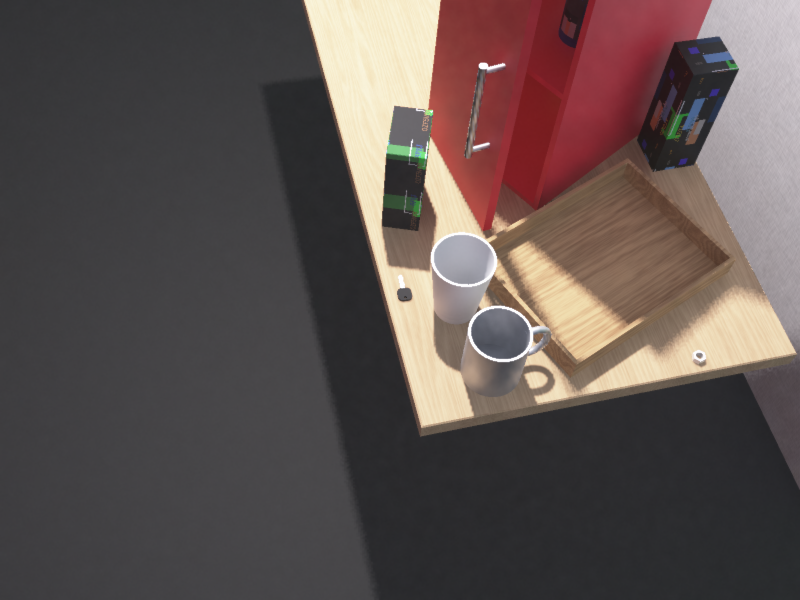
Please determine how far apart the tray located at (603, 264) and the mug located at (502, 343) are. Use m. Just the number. 0.22
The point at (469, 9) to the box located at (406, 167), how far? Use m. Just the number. 0.22
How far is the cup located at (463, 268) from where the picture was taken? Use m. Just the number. 1.34
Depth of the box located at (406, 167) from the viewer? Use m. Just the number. 1.32
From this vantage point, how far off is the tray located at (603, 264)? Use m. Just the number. 1.42
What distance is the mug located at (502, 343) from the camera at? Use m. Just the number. 1.32
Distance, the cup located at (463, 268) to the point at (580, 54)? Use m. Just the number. 0.33
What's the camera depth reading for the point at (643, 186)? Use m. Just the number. 1.48
